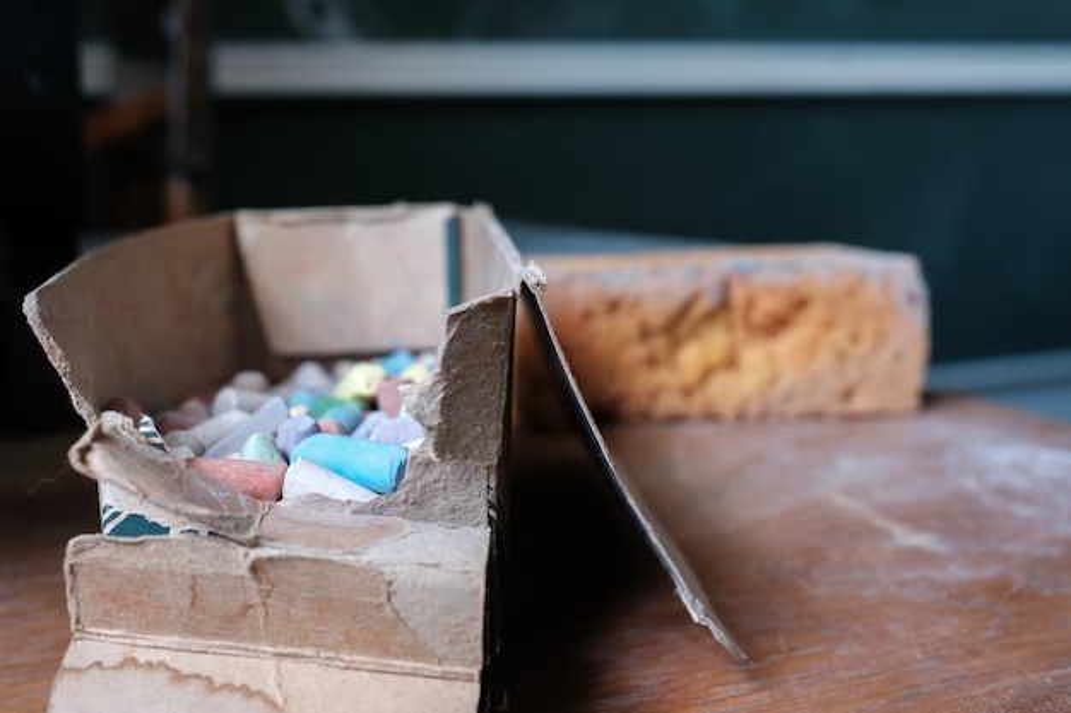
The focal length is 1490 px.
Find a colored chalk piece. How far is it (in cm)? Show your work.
Location: (356, 460)
Opposite edges: (298, 445), (404, 472)
Size in pixels = sqrt((404 - 298)**2 + (472 - 445)**2) = 109 px
True size ~ 2.5 cm
Distance = focal length * true size / size in pixels = 1490 * 2.5 / 109 = 34.2 cm
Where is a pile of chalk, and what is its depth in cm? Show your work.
Location: (300, 428)
Opposite edges: (105, 407), (416, 421)
Size in pixels = sqrt((416 - 105)**2 + (421 - 407)**2) = 311 px
True size ~ 7.9 cm
Distance = focal length * true size / size in pixels = 1490 * 7.9 / 311 = 37.8 cm
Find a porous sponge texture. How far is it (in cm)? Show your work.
Location: (733, 334)
Opposite edges: (520, 337), (928, 330)
Size in pixels = sqrt((928 - 520)**2 + (337 - 330)**2) = 408 px
True size ~ 17.0 cm
Distance = focal length * true size / size in pixels = 1490 * 17.0 / 408 = 62.1 cm
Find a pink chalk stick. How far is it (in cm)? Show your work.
Location: (243, 474)
Opposite edges: (187, 462), (281, 484)
Size in pixels = sqrt((281 - 187)**2 + (484 - 462)**2) = 97 px
True size ~ 2.2 cm
Distance = focal length * true size / size in pixels = 1490 * 2.2 / 97 = 33.8 cm
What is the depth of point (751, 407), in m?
0.629
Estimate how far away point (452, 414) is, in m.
0.312
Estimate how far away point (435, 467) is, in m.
0.316
